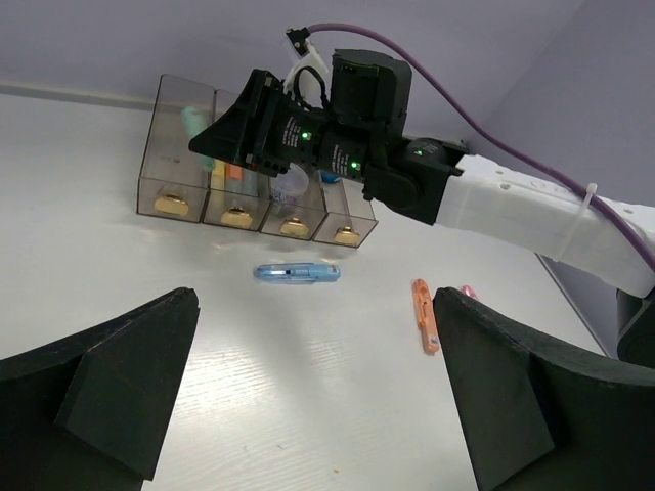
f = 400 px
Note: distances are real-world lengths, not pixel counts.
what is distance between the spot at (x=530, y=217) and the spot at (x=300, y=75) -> About 25 cm.
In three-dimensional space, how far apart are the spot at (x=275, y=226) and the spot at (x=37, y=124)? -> About 33 cm.
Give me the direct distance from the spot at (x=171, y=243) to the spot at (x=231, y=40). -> About 33 cm.
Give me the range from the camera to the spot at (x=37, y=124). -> About 51 cm.
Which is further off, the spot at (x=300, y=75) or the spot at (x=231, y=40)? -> The spot at (x=231, y=40).
